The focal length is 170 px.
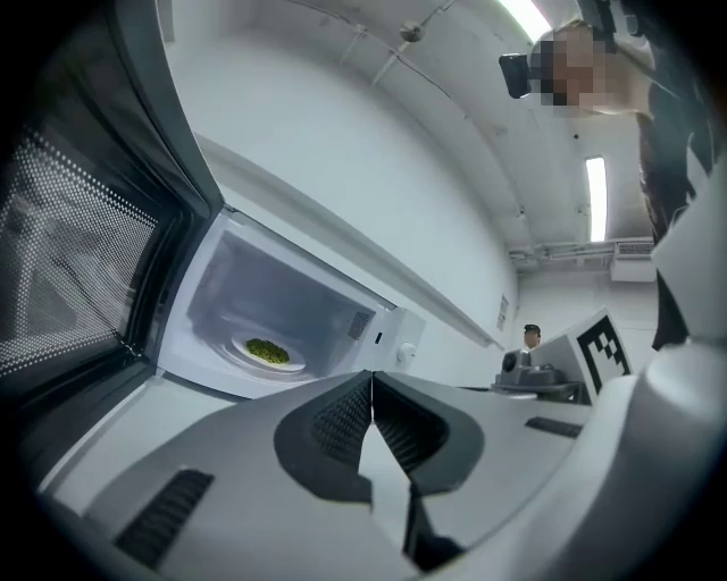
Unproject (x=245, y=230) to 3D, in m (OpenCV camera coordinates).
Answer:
(-0.157, -0.078, 0.190)

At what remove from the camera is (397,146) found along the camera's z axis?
47.93 inches

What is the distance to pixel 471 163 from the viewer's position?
1570 millimetres

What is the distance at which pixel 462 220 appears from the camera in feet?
5.509

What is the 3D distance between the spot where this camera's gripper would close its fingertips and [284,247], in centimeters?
20.0

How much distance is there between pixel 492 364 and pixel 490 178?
2.956 m

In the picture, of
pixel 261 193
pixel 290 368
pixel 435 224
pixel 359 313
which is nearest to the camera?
pixel 290 368

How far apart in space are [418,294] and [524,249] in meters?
2.456

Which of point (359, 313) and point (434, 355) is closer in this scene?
point (359, 313)

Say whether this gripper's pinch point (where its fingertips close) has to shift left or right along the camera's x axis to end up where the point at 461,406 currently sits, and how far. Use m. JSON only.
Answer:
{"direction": "right", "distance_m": 0.032}

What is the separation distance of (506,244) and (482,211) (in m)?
0.986

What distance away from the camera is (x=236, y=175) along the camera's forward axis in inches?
31.05

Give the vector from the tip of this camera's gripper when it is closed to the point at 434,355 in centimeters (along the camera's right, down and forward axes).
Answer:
(70.2, 62.9, 154.8)

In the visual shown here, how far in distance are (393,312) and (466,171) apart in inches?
92.45

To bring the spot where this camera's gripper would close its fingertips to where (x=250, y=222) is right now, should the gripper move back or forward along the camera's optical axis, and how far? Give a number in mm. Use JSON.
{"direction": "forward", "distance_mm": 82}

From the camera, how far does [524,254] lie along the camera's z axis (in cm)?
234.2

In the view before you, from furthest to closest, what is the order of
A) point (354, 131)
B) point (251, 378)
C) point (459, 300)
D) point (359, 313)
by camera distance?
point (459, 300), point (354, 131), point (359, 313), point (251, 378)

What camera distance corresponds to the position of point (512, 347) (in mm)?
2577

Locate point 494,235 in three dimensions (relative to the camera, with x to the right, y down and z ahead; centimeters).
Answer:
(191.5, -82.7, 215.1)

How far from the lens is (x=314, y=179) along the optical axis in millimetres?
914

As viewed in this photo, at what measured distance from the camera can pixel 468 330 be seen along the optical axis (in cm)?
199.2

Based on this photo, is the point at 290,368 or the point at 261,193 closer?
the point at 290,368

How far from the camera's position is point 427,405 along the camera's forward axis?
63 mm

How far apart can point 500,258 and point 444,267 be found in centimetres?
158.5

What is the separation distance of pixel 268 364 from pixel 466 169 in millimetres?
2554

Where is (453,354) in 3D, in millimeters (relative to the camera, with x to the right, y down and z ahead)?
(1041, 766, 1848)

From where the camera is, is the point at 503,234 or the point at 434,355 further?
the point at 503,234
